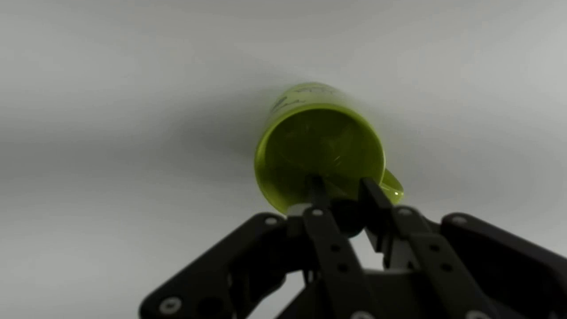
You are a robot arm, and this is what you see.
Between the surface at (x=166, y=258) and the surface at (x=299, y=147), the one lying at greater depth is the surface at (x=166, y=258).
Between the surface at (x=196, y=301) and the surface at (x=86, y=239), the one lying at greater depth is the surface at (x=86, y=239).
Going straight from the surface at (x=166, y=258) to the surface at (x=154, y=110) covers 168 millimeters.
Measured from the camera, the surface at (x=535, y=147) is 302 millimeters away.
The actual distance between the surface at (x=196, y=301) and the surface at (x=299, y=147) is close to 193 millimeters.
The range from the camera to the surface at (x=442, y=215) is 332 millimeters.
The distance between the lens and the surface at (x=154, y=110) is 296 millimeters.
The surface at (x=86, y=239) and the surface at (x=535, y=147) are 461 millimeters apart.
